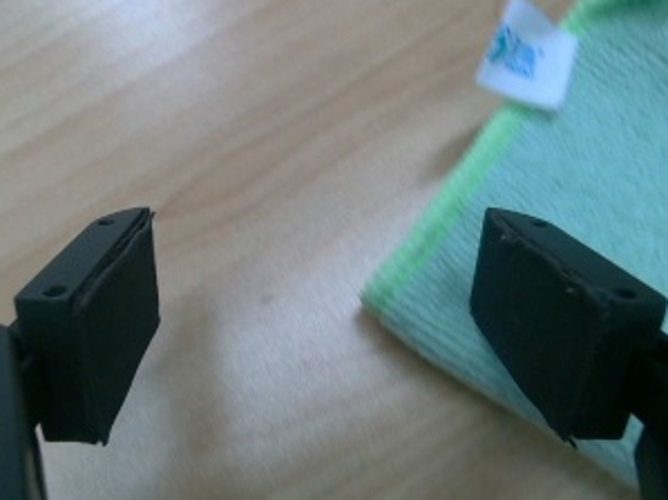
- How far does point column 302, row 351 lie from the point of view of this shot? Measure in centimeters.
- 11.4 centimeters
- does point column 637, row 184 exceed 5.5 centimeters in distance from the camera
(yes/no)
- yes
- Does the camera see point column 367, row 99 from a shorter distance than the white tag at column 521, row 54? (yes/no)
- no
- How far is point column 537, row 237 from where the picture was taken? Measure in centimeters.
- 8.8 centimeters
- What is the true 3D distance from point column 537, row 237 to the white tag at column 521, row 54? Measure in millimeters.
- 60 millimeters
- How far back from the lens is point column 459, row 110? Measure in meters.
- 0.145 meters
